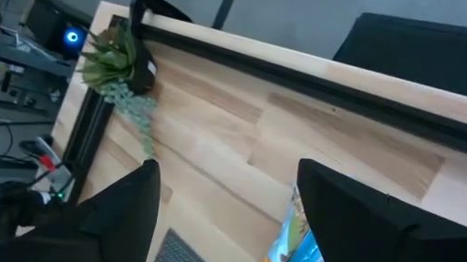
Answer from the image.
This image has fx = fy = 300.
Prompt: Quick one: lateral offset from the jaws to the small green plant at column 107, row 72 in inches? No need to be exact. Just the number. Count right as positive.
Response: -6

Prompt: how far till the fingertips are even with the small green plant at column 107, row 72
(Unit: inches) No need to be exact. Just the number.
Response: 13

